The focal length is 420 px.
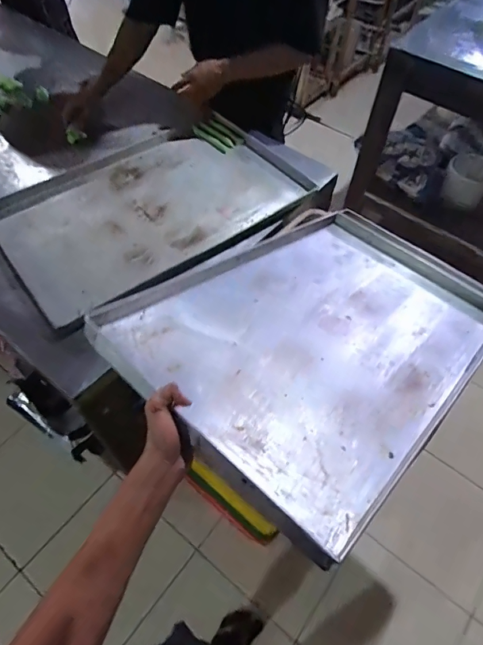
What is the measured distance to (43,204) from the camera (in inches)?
40.28

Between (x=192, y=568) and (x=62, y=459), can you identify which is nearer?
(x=192, y=568)

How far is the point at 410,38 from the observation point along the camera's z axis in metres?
1.536

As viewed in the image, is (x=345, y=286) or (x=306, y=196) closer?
(x=345, y=286)

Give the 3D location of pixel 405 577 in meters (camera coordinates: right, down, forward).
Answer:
(0.519, 0.807, 1.291)

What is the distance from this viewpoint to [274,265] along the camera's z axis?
85.0 centimetres

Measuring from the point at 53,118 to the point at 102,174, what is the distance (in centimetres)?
31.8

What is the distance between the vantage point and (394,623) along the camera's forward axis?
4.053 ft

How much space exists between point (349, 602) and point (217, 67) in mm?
1622

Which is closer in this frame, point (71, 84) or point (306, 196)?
point (306, 196)

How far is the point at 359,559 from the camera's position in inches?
51.33

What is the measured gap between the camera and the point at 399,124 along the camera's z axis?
2319 millimetres

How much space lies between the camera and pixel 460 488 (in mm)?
1372

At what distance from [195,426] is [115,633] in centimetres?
108.6

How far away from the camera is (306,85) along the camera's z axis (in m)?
2.570

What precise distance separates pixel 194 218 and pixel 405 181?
1289 millimetres

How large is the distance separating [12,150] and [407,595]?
70.34 inches

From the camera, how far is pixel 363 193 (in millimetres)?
2006

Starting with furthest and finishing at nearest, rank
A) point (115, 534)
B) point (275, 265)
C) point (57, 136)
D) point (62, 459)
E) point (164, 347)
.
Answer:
1. point (62, 459)
2. point (57, 136)
3. point (275, 265)
4. point (164, 347)
5. point (115, 534)

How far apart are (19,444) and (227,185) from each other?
3.863 feet

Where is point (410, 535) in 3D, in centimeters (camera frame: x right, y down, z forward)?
(54.9, 68.8, 132.3)

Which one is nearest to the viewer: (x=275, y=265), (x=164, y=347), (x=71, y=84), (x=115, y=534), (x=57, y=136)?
(x=115, y=534)

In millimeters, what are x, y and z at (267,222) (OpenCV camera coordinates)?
(62, -239, 1016)
